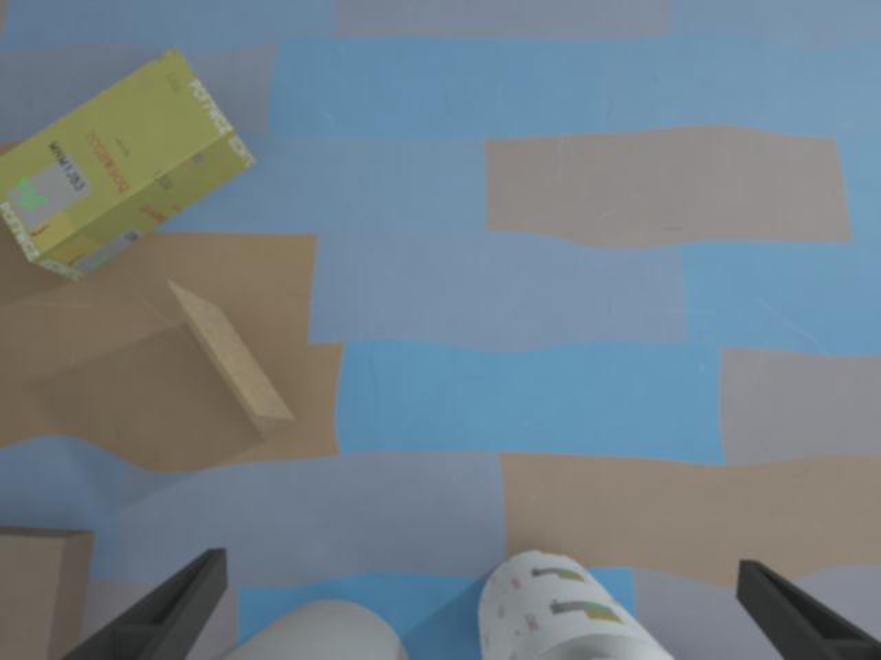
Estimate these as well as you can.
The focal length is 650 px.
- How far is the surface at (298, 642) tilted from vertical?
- 1°.
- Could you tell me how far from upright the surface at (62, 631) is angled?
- 0°.
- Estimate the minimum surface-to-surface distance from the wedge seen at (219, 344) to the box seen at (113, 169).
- 5 cm.
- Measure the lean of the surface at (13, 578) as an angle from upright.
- 90°.
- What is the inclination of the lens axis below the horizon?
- 80°.
